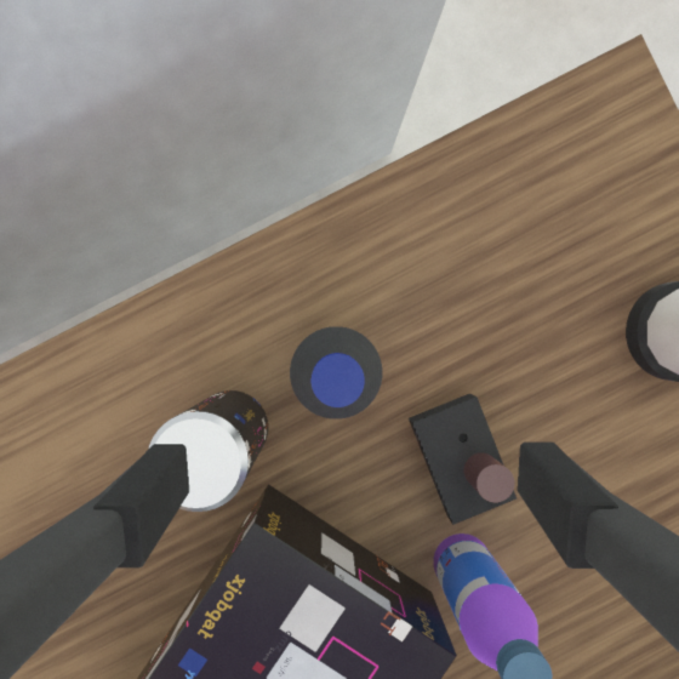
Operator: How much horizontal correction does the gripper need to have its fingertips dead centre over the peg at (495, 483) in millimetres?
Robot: 149
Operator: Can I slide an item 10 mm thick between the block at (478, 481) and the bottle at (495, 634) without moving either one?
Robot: Yes.
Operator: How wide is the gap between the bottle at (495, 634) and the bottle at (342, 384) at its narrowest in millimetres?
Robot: 160
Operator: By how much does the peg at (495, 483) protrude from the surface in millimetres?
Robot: 37
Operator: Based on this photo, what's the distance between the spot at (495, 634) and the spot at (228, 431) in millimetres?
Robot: 220
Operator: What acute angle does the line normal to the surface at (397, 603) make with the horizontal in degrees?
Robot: 0
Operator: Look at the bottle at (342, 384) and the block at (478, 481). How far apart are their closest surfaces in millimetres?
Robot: 53
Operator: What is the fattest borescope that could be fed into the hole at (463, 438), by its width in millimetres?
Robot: 8
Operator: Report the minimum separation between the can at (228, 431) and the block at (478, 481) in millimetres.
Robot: 125
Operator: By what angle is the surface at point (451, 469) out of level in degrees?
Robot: 0
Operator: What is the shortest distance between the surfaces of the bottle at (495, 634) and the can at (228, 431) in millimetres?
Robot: 183
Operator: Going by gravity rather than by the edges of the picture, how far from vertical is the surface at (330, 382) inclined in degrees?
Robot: 90
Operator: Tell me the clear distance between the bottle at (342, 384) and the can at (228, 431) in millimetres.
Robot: 44
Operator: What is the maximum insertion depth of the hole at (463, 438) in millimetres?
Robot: 5
